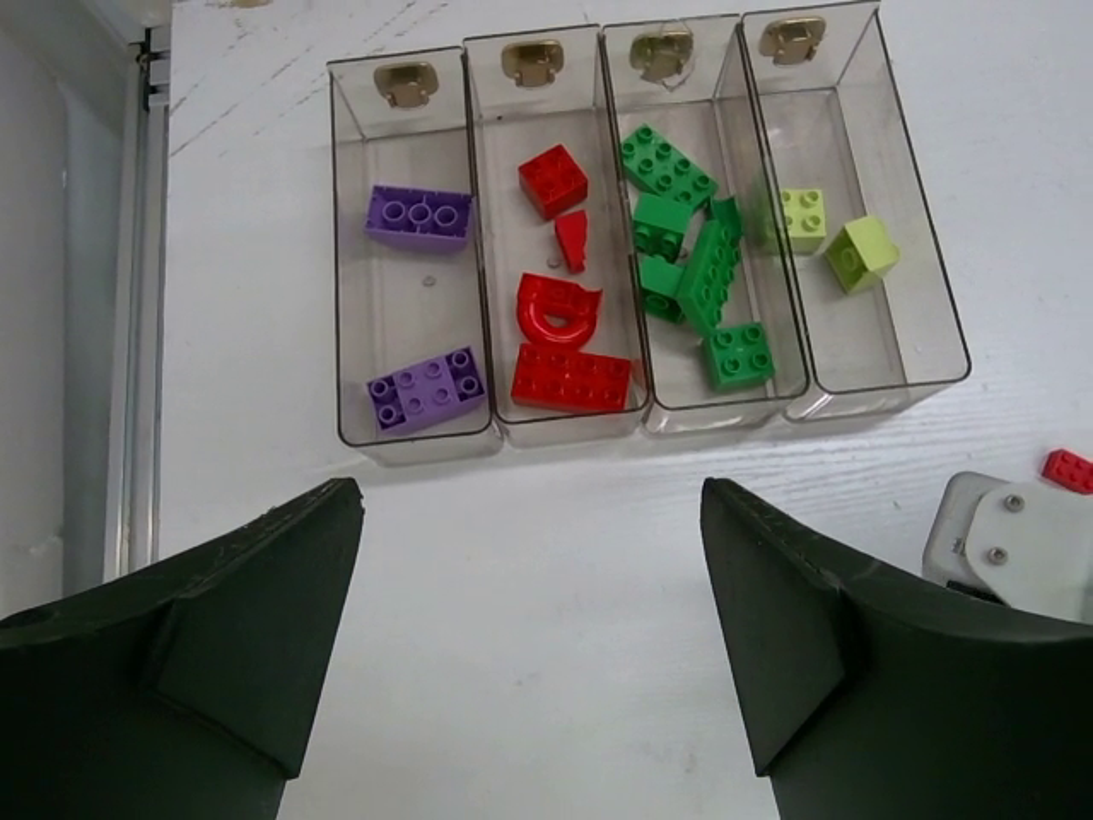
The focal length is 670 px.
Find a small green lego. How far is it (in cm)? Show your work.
Location: (863, 255)
Edges: (845, 224), (878, 282)
Size in the image = √((878 - 845)² + (282 - 224)²) = 67 px
Actual size ≈ 3.8 cm
Depth = focal length · actual size / size in the image = 670 · 3.8 / 67 = 38.0 cm
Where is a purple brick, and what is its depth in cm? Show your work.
Location: (407, 217)
Edges: (416, 249), (422, 190)
Size in the image = √((422 - 416)² + (249 - 190)²) = 59 px
Actual size ≈ 3.7 cm
Depth = focal length · actual size / size in the image = 670 · 3.7 / 59 = 42.0 cm
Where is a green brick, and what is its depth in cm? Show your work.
Location: (738, 357)
Edges: (705, 364), (769, 351)
Size in the image = √((769 - 705)² + (364 - 351)²) = 65 px
Actual size ≈ 3.5 cm
Depth = focal length · actual size / size in the image = 670 · 3.5 / 65 = 36.1 cm
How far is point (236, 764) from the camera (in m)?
0.093
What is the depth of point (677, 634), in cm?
35.7
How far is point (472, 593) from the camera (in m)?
0.367
